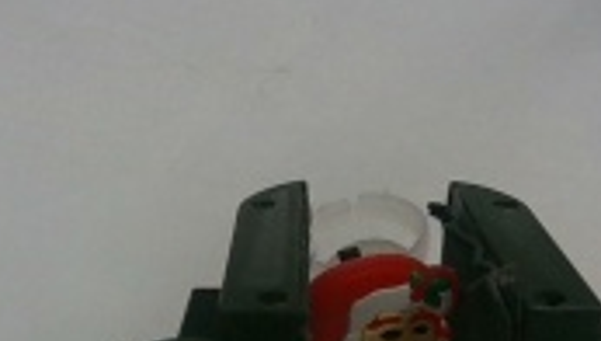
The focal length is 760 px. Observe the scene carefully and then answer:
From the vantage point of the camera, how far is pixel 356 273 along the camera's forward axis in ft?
0.26

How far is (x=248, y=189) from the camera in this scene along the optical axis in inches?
8.20

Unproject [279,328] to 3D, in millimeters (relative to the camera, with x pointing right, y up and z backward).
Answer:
(-2, -16, -74)

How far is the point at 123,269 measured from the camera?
194 mm

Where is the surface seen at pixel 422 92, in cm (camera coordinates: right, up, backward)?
(3.6, 2.3, -22.7)

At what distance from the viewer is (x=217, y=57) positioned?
237 millimetres

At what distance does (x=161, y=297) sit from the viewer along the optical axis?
0.623 feet

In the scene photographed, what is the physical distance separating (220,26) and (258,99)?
3.3cm

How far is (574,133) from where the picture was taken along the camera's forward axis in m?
0.22

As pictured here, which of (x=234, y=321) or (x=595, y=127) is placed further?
(x=595, y=127)

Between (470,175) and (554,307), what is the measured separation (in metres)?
0.14

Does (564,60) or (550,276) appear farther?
(564,60)

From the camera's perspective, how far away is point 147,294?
19.0 centimetres

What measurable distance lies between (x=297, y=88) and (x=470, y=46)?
0.06 metres

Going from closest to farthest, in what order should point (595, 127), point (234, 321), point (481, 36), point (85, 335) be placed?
point (234, 321), point (85, 335), point (595, 127), point (481, 36)

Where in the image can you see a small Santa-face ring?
(387, 328)

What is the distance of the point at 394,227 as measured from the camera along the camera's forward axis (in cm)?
9.7

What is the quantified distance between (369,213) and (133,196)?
0.12 meters
